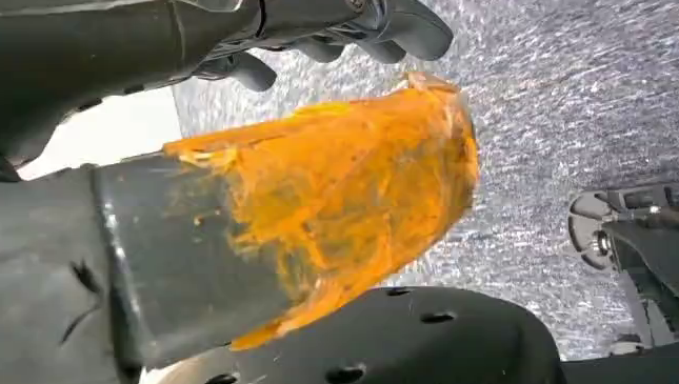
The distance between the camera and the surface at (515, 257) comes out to 603 millimeters.
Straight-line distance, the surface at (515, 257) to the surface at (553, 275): 50 millimeters.
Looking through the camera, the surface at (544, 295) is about 585 millimeters away.
